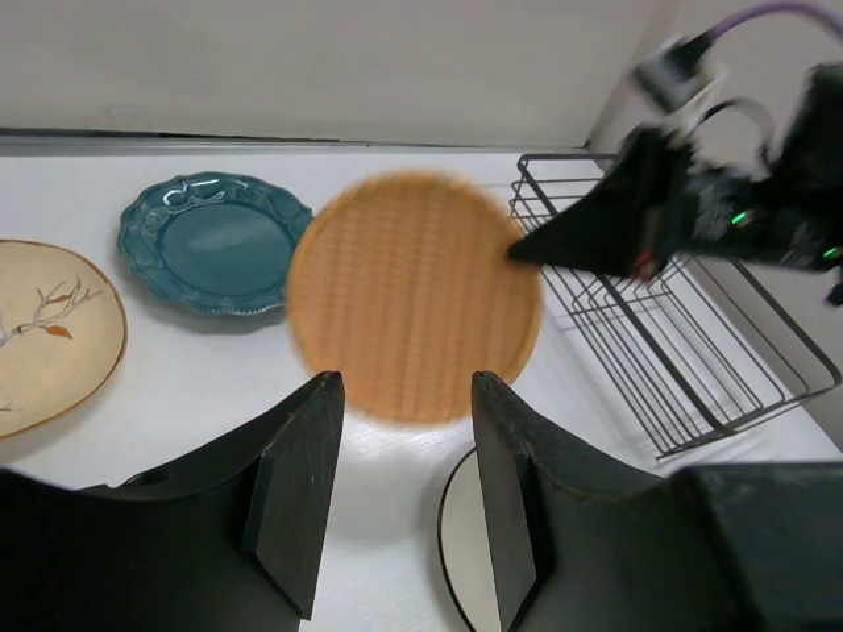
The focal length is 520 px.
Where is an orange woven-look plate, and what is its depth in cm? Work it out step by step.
Location: (408, 302)
Opposite edges: (360, 184), (466, 412)
Apparent span = sqrt((466 - 360)**2 + (412 - 184)**2) = 251 px
Real span ~ 17.0 cm
Distance from the camera = focal length * real span / apparent span = 520 * 17.0 / 251 = 35.2 cm
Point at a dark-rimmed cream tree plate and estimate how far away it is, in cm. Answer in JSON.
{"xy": [62, 315], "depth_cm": 43.7}
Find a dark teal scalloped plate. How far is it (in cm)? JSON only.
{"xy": [208, 237], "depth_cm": 54.3}
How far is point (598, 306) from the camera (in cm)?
70.1
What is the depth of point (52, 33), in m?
0.502
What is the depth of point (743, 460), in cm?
61.5
